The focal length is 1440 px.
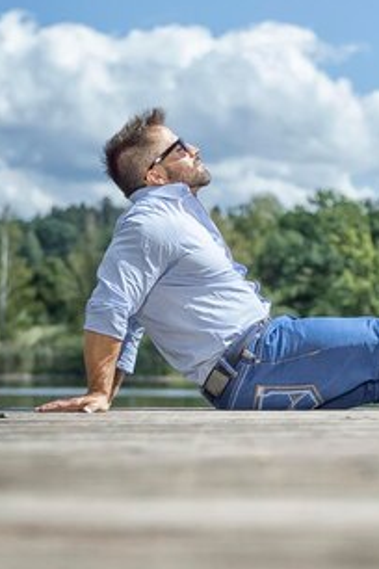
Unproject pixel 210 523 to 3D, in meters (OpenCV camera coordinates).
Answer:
(0.01, 0.10, 0.59)

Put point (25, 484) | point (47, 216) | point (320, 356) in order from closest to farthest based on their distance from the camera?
1. point (25, 484)
2. point (320, 356)
3. point (47, 216)

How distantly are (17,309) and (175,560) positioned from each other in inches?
1875

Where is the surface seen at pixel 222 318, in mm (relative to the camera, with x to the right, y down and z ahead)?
(85, 90, 3775)

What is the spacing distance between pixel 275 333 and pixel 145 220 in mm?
466

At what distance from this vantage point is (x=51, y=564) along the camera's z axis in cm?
57

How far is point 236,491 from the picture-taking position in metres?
0.74

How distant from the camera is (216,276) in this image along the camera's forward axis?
3.78m

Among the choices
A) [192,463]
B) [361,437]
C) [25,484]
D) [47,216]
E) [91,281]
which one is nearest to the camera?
[25,484]

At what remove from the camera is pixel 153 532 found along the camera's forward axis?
59 centimetres

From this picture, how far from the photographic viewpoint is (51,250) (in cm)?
6003

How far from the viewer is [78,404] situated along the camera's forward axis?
9.90 feet

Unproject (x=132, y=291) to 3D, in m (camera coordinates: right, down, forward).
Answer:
(-0.14, 0.02, 3.57)

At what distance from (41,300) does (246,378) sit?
48.2 meters

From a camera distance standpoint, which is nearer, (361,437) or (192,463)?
(192,463)

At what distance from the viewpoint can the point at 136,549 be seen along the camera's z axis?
0.58 m

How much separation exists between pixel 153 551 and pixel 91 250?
47.0m

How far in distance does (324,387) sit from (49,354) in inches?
1632

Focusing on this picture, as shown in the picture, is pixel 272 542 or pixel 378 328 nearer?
pixel 272 542

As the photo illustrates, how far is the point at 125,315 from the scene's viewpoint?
3.48 metres

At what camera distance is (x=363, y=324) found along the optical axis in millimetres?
3856

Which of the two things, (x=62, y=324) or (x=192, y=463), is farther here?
(x=62, y=324)

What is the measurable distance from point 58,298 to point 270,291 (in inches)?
382
